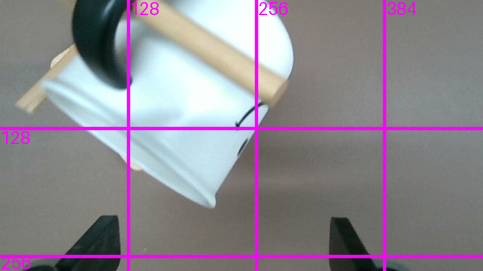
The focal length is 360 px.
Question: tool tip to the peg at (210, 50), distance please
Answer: 9.5 centimeters.

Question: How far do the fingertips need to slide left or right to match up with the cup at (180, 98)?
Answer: 1.6 centimeters to the left.

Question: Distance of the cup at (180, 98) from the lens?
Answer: 14.3 centimeters.

